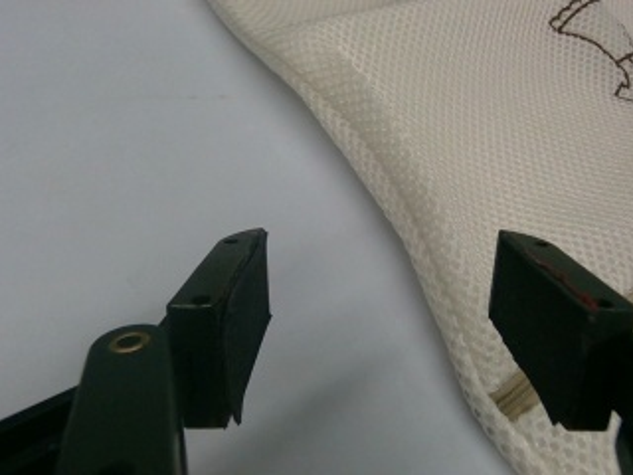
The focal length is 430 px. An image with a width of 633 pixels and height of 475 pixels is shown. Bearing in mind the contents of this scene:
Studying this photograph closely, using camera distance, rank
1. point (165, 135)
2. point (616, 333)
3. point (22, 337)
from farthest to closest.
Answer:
point (165, 135) → point (22, 337) → point (616, 333)

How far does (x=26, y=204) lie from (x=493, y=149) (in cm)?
19.8

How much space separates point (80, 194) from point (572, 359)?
0.17 meters

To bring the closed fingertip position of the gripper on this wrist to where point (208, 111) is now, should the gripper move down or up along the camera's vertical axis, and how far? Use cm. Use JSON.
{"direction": "up", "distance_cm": 6.5}

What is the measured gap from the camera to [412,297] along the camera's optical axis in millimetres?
160

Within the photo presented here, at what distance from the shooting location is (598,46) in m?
0.24

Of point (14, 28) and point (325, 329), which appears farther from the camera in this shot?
point (14, 28)

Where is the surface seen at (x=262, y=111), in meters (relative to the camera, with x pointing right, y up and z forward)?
(-0.025, 0.059, 0.202)

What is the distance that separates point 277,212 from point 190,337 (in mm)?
107

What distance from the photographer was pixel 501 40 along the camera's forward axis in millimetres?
233

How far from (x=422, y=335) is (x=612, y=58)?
0.21 m

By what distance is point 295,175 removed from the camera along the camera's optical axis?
184 millimetres

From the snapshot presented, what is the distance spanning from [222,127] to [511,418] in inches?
6.40

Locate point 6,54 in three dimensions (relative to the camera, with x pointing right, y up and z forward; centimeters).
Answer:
(-14.2, 8.4, 20.4)

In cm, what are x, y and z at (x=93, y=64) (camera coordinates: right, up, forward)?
(-10.5, 8.2, 20.7)

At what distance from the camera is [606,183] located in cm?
19.6

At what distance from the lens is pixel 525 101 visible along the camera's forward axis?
0.22 meters

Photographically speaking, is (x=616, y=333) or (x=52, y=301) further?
(x=52, y=301)

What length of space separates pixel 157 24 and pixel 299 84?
0.09 m

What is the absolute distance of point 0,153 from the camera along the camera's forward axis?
178mm

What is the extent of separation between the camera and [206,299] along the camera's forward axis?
73 mm

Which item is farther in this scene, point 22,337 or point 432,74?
point 432,74

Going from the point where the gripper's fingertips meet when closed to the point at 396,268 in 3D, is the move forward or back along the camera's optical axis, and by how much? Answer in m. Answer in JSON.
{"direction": "forward", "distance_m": 0.053}

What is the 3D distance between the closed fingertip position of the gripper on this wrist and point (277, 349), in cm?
5.4

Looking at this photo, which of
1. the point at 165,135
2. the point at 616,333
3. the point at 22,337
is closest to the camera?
the point at 616,333

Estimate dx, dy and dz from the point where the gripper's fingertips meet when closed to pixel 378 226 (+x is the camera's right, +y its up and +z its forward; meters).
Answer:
(0.010, 0.012, 0.062)

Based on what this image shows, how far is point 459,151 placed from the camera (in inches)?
7.74
